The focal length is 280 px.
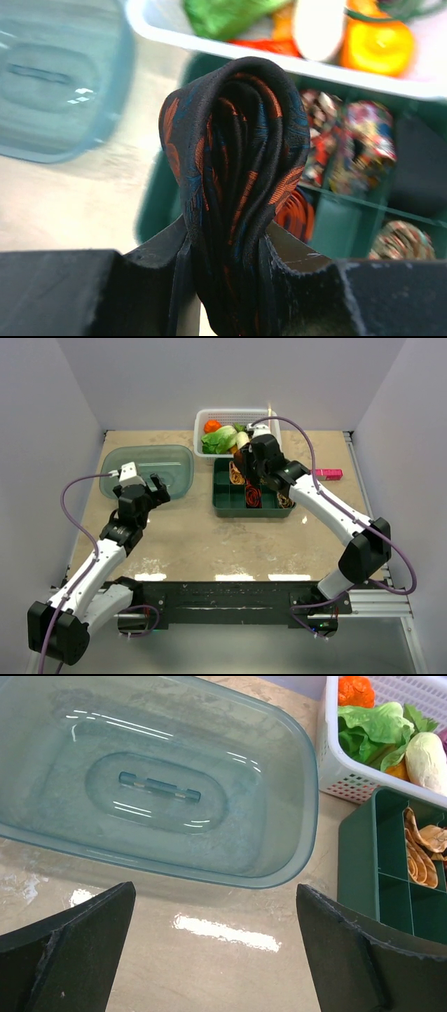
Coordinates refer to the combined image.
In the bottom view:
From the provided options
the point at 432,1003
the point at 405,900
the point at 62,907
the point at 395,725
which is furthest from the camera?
the point at 395,725

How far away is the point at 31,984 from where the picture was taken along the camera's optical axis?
0.07 m

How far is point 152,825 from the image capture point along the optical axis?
1.141ft

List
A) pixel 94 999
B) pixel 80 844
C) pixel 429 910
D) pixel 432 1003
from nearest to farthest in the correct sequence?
pixel 432 1003
pixel 94 999
pixel 80 844
pixel 429 910

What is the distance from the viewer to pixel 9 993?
0.07 meters

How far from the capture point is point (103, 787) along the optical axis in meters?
0.35

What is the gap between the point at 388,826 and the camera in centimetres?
37.9

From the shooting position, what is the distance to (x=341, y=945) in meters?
0.09

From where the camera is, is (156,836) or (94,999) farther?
(156,836)

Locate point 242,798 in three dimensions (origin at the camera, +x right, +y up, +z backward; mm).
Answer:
(27, 64, -396)

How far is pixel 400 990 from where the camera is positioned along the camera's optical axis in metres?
0.06

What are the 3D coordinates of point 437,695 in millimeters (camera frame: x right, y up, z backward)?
(368, 254, -467)

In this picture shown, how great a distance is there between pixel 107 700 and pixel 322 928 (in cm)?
41.8

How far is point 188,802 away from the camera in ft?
1.22

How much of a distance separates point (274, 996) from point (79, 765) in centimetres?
36.2

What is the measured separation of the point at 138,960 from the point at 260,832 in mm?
217

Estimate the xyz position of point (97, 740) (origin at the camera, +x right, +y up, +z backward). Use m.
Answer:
(-0.167, 0.137, -0.370)

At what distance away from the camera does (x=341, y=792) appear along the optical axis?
0.42 m

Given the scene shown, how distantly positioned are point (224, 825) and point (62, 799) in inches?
7.78

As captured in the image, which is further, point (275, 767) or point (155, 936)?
point (275, 767)

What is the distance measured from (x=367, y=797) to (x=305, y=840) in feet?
0.58

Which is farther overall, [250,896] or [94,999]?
[250,896]

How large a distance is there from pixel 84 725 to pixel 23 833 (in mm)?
202
